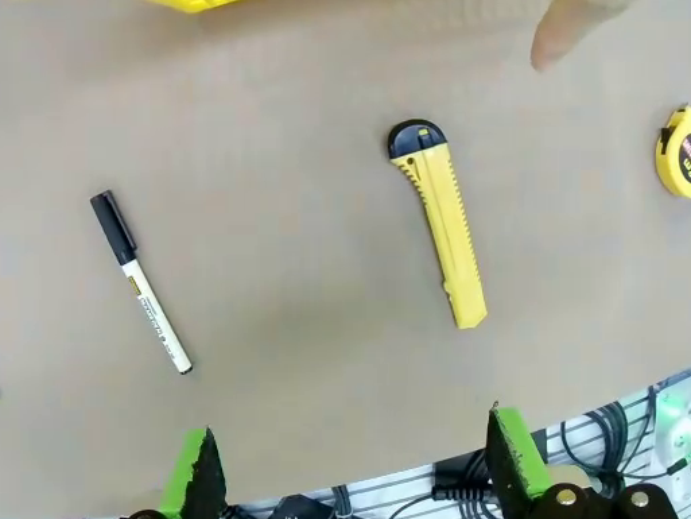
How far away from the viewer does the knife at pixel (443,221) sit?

0.32 metres.

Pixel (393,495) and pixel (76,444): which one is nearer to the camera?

Pixel (76,444).

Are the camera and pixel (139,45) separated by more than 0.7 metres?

No.

